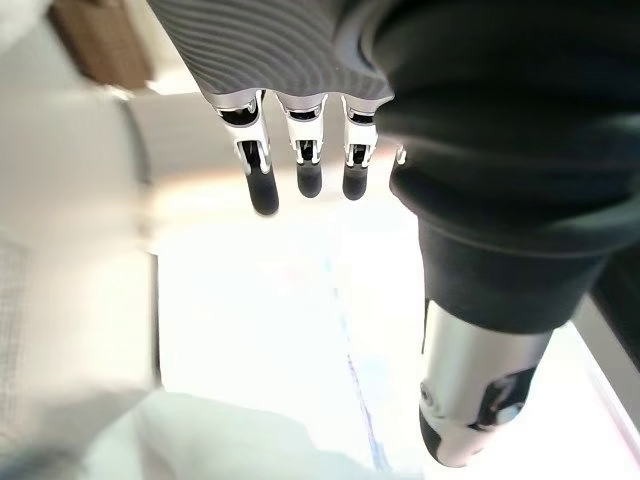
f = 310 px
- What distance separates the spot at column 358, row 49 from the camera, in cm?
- The spot at column 358, row 49 sits about 6.1 centimeters away.
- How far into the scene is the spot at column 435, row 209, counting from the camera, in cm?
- 6.1 centimeters.
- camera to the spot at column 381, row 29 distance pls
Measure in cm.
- Depth: 5.4 centimeters.
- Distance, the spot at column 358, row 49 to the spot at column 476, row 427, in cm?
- The distance is about 9.7 centimeters.
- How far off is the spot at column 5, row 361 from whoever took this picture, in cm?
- Its depth is about 91.5 centimeters.
